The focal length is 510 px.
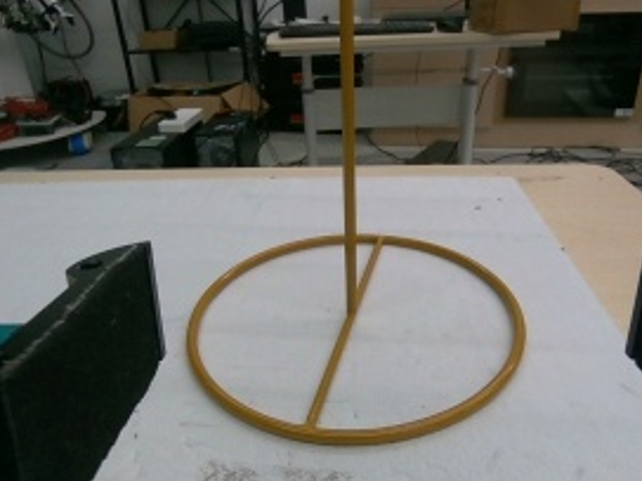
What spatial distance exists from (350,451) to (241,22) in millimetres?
3003

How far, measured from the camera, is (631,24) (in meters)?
2.280

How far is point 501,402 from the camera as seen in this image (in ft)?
0.646

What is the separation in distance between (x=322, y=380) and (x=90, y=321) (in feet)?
0.498

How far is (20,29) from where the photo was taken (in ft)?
8.550

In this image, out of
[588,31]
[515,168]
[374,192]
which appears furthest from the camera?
[588,31]

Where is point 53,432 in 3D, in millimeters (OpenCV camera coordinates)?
(-32, 23, 63)

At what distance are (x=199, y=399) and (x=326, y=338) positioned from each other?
0.063 meters

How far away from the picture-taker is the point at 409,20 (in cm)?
163.0

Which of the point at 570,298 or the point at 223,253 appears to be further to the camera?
the point at 223,253

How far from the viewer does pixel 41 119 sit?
2.680m

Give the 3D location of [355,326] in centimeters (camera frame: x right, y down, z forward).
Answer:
(1.7, 4.1, 24.4)

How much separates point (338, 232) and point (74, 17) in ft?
10.585

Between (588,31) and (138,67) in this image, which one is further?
(138,67)

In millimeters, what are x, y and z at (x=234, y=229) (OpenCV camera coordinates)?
(-57, -7, 348)

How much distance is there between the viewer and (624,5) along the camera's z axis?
2.214m

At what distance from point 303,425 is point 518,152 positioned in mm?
2594

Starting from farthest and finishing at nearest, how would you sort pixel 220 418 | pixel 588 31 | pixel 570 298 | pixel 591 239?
pixel 588 31, pixel 591 239, pixel 570 298, pixel 220 418

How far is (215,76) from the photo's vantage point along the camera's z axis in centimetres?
320.6

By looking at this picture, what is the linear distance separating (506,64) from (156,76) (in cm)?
211.3

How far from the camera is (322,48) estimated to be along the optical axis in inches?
52.70

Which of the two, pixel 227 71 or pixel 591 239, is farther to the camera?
pixel 227 71

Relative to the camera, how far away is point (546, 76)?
2449 mm
